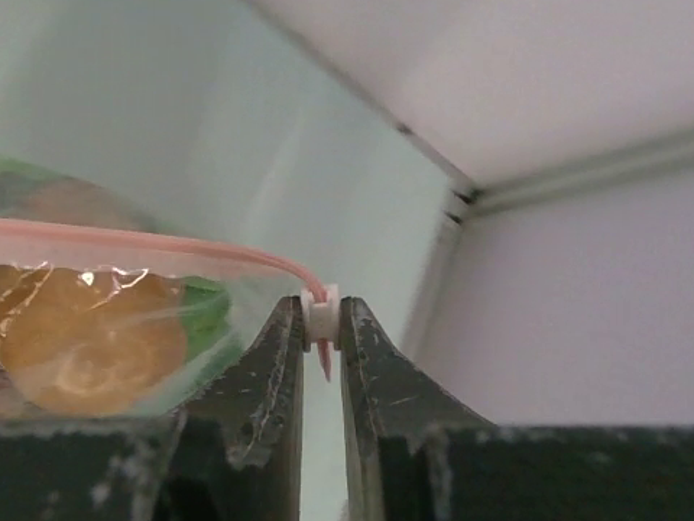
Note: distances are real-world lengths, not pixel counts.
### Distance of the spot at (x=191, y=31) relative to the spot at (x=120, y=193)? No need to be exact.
16cm

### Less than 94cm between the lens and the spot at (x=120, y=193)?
yep

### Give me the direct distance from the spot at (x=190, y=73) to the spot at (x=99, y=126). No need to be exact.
10cm

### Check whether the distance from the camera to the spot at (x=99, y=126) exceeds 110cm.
nope

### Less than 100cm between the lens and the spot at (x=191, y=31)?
yep

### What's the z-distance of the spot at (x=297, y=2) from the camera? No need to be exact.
56cm

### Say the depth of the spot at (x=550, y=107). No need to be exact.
58cm

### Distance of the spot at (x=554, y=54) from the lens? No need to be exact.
52cm

